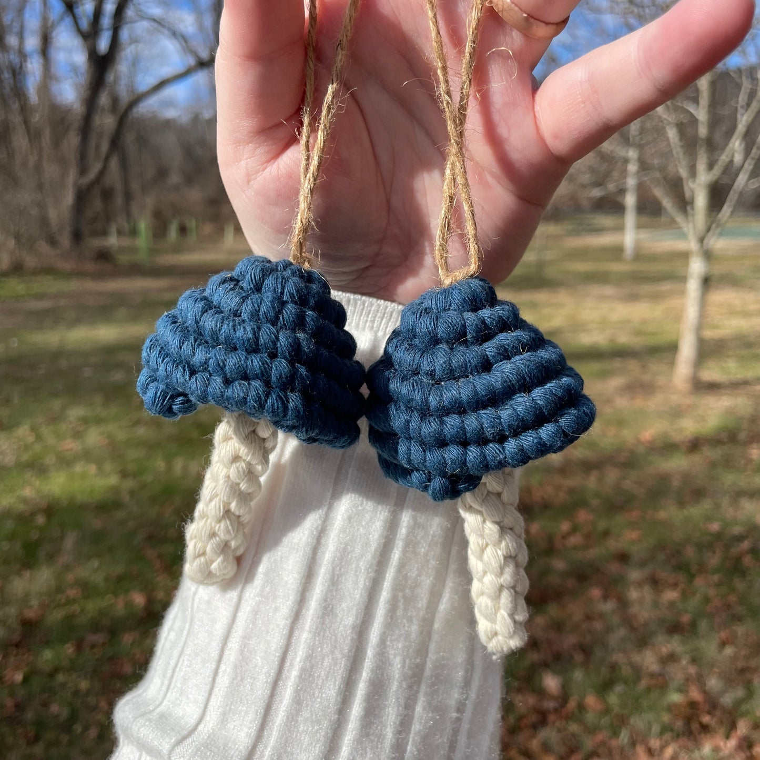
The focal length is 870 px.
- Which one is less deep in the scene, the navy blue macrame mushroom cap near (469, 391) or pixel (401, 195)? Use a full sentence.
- For the navy blue macrame mushroom cap near (469, 391) versus pixel (401, 195), closer to the camera is the navy blue macrame mushroom cap near (469, 391).
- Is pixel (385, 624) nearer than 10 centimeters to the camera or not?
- no
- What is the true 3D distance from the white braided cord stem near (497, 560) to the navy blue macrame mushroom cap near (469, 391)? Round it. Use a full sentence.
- The white braided cord stem near (497, 560) and the navy blue macrame mushroom cap near (469, 391) are 5 centimeters apart.
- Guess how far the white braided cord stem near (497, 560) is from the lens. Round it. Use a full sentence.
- Along the camera's viewing axis, the white braided cord stem near (497, 560) is 23 centimeters out.
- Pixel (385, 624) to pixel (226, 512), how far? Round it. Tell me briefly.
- As the crow flies, pixel (385, 624) to pixel (226, 512) is 5 centimeters.
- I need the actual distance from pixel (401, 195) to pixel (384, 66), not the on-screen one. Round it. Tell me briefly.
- The distance from pixel (401, 195) to pixel (384, 66) is 4 centimeters.
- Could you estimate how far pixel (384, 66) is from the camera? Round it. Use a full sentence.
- Seen from the camera, pixel (384, 66) lies at a depth of 26 centimeters.
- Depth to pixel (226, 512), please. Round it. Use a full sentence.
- Relative to the camera, pixel (226, 512) sits at a depth of 24 centimeters.
